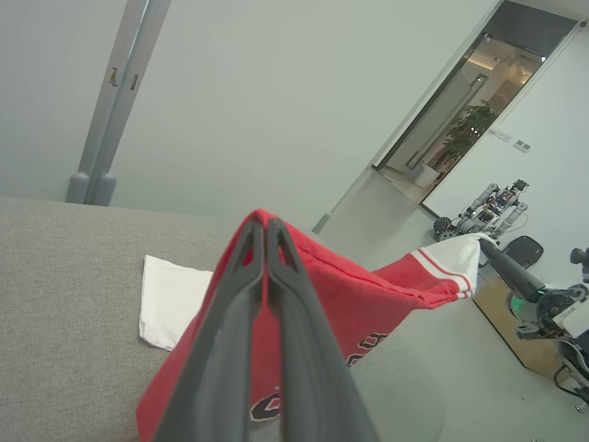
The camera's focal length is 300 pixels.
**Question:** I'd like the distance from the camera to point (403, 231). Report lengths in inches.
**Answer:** Roughly 116.9 in.

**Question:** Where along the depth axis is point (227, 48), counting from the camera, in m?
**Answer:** Roughly 0.668 m.

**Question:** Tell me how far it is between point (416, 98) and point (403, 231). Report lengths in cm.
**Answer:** Roughly 197.2 cm.

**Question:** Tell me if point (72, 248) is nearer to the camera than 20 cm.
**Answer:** No.

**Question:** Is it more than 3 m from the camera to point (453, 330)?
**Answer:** No.

